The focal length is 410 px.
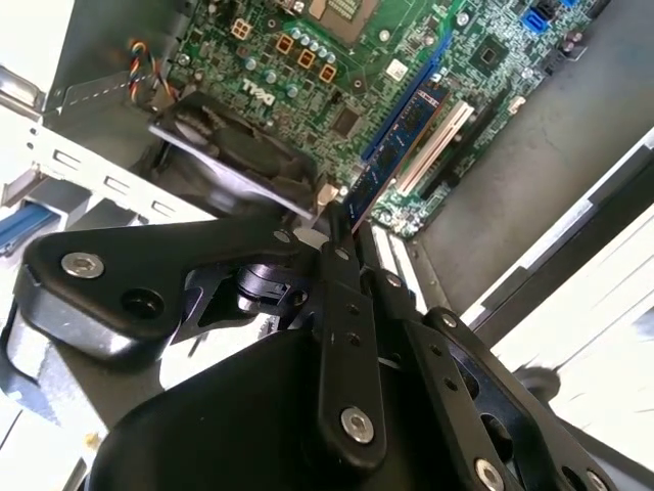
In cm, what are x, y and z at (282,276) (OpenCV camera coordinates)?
(-1.2, 0.9, 10.8)

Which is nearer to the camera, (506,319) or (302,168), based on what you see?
(506,319)

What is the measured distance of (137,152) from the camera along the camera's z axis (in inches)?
8.15

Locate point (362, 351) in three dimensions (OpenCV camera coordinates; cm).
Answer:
(0.7, 2.1, 7.9)

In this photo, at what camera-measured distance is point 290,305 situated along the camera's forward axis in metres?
0.112

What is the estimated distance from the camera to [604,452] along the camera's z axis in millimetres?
427

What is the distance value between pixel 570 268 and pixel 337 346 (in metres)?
0.183

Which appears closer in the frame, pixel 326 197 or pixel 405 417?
pixel 405 417

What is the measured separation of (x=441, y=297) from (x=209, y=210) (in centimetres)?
18.4

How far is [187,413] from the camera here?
0.060 m

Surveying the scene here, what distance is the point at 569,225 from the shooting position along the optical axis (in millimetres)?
202

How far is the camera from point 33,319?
6.8 cm

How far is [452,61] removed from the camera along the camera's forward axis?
30.2cm

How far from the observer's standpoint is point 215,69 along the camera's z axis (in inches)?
11.86

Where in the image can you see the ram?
(410, 134)

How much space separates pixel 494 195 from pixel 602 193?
11.0 cm

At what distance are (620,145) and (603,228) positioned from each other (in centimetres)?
5.9
